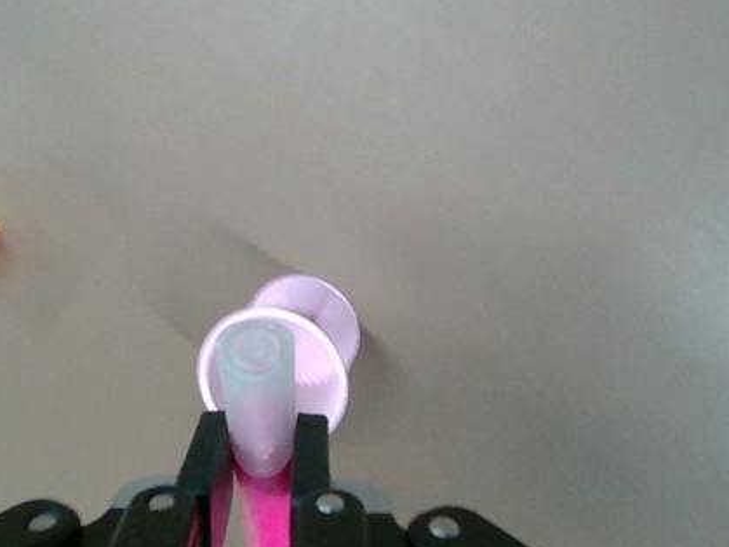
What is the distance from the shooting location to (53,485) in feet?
1.794

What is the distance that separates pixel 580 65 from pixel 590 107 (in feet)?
0.089

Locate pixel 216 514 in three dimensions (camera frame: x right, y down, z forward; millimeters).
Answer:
(-30, 49, 138)

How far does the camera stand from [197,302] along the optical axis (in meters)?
0.496

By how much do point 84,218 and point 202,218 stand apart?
94 millimetres

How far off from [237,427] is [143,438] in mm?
420

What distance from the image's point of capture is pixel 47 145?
48.0cm

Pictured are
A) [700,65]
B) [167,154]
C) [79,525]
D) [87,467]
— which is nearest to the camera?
[79,525]

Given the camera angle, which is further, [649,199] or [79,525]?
[649,199]

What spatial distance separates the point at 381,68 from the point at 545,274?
176 millimetres

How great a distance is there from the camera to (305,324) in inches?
15.23

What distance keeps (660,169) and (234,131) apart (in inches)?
11.09

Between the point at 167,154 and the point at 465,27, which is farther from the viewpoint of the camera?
the point at 167,154

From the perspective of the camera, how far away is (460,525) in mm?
114

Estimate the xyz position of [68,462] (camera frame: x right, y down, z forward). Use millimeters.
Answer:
(-241, 154, 540)

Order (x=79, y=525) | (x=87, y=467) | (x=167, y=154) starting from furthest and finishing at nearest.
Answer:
1. (x=87, y=467)
2. (x=167, y=154)
3. (x=79, y=525)

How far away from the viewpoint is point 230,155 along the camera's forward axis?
46.8cm

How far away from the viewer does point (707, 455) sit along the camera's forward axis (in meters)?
0.483

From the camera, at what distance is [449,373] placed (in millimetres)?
488

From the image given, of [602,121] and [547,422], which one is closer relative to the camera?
[602,121]

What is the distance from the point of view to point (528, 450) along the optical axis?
1.626ft

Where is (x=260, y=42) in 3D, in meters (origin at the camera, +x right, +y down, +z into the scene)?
(-0.071, -0.158, 0.447)

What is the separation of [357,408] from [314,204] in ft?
0.501
